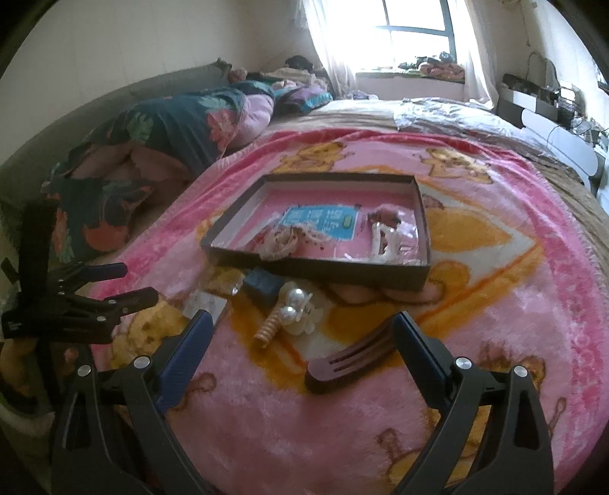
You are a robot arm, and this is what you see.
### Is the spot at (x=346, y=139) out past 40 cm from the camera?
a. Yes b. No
a

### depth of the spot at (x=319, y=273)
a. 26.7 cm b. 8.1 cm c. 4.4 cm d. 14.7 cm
a

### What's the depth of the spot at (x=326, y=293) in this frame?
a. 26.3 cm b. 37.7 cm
a

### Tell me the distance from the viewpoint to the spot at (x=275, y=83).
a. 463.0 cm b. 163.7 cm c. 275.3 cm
b

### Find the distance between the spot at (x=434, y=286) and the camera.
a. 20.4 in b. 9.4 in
b

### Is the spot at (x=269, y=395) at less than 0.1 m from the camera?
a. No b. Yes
a

